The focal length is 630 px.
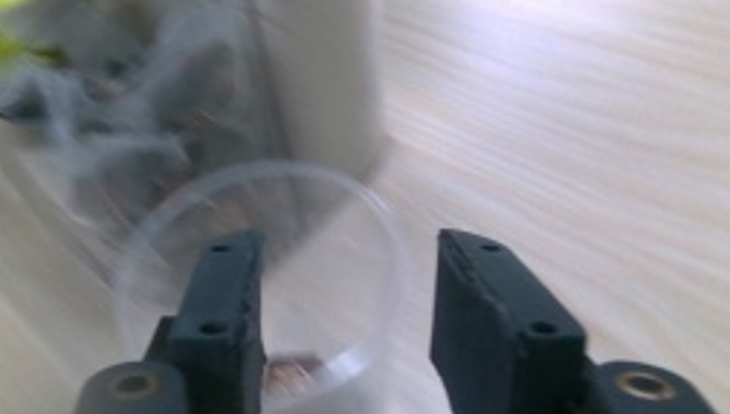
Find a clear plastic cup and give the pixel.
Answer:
(262, 273)

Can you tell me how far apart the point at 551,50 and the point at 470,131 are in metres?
0.07

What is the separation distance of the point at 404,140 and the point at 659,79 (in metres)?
0.12

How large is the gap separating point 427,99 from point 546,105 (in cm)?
5.6

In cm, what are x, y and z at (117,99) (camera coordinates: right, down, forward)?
(-8.1, -3.5, 20.0)

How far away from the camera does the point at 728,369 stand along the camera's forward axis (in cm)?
21.8

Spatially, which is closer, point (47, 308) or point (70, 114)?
point (70, 114)

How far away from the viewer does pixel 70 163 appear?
0.20m

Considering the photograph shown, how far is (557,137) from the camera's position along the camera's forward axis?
0.981ft

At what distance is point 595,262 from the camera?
0.25m

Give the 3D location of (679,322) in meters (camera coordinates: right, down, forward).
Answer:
(0.109, 0.041, 0.231)

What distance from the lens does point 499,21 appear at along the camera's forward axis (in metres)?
0.37

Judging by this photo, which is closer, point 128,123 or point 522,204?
point 128,123

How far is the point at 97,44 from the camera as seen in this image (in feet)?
0.81

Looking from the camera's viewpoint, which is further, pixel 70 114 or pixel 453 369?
pixel 70 114

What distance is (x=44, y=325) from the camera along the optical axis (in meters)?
0.26

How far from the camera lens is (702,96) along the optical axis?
1.006 ft
